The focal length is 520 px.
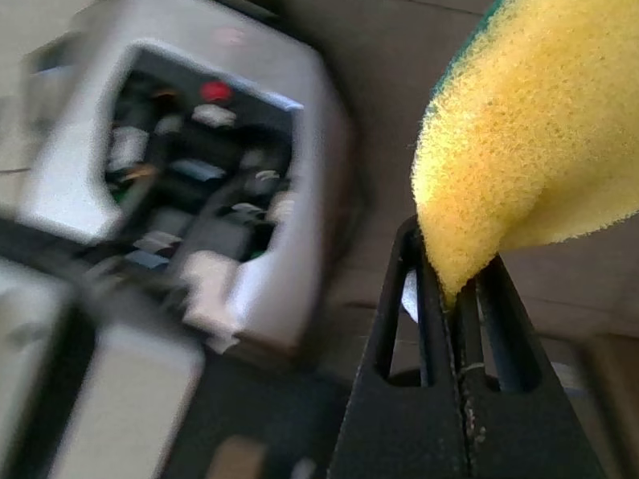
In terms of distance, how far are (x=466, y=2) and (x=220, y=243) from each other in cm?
65.2

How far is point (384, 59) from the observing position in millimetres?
998

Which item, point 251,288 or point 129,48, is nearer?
point 129,48

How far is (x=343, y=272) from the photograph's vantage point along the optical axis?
123.1 cm

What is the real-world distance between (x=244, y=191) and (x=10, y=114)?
23.06 inches

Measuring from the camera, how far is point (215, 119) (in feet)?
2.873

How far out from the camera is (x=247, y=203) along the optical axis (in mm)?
1041

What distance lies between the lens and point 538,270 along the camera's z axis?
1.063 meters

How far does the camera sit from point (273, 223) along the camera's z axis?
3.385ft

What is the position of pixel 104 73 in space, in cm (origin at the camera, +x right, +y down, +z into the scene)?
(-32.6, -25.6, 85.8)

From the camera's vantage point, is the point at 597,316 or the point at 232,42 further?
the point at 597,316

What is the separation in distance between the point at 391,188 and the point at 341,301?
31.2cm

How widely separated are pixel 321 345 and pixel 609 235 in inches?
25.87

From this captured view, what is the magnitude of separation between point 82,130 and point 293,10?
1.380 feet

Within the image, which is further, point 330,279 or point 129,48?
point 330,279

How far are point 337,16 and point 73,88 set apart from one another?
0.463 m

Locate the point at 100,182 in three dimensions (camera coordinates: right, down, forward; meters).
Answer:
(-0.372, -0.098, 0.955)

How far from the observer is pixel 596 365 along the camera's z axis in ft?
3.552

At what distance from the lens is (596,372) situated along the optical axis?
3.524 ft

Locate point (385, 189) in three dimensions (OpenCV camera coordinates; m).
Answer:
(0.147, -0.110, 1.132)

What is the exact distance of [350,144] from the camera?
2.883ft
